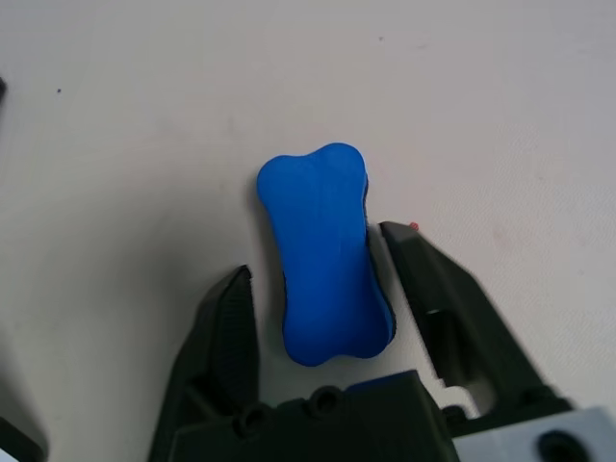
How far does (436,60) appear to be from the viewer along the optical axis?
167 millimetres

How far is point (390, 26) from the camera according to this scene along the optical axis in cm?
17.0

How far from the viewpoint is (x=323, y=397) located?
67mm

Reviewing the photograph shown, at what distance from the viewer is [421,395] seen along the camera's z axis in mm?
63

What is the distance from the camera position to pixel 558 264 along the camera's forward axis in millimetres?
151

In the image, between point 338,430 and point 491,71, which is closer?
point 338,430

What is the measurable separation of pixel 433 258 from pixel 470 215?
6.7 cm

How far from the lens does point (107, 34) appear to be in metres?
0.179

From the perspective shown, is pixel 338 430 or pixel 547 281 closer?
pixel 338 430

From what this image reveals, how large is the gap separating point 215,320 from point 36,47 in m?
0.174

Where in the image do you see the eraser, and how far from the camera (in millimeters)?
(321,266), 133 millimeters

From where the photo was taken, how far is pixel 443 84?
6.49 inches

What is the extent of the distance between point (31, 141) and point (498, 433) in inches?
8.18

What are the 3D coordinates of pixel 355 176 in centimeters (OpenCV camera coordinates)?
(2.0, -2.0, 14.3)

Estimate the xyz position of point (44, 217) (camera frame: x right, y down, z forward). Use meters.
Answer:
(-0.116, -0.006, 0.169)

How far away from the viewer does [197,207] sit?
0.164m

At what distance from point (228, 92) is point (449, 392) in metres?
0.154
